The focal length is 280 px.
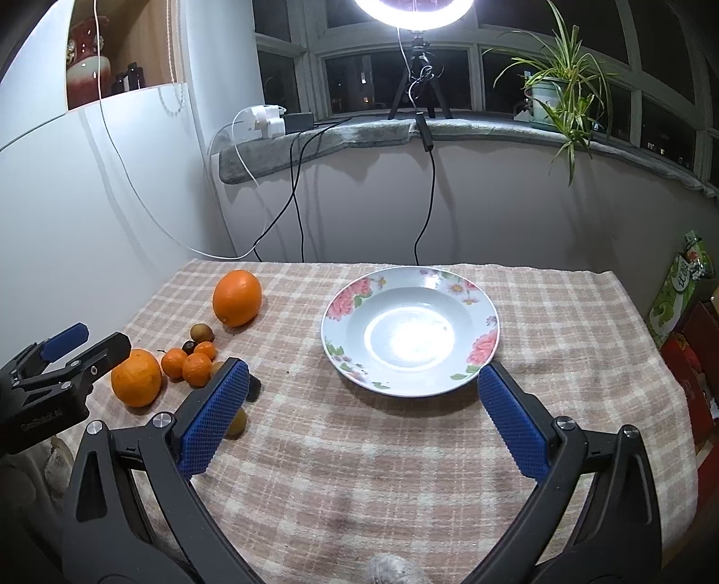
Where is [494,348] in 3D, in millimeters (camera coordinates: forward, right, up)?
(222, 118, -57)

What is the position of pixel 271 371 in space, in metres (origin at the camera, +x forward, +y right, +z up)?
(0.272, -0.095, -0.093)

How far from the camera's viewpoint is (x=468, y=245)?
0.524 meters

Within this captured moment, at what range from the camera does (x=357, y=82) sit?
3.310ft

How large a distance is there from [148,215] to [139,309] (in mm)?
178

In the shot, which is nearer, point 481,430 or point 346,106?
point 481,430

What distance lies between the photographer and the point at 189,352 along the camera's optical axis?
0.283 meters

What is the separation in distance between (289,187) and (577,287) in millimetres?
551

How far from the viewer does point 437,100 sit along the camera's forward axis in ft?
1.480

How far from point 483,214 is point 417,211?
0.128 m

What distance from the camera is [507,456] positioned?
166 mm

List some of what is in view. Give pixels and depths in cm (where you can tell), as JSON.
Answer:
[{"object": "pale wall", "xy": [494, 202], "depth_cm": 45.8}, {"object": "grey stone windowsill", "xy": [472, 130], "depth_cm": 38.7}, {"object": "small tripod", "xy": [437, 90], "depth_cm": 42.8}, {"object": "spider plant", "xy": [555, 72]}]

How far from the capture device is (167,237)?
457 mm

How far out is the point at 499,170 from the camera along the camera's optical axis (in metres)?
0.419

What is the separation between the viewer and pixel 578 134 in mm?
252

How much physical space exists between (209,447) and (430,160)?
49.4cm

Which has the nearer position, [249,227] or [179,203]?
[179,203]

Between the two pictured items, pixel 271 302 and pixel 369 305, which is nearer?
pixel 369 305
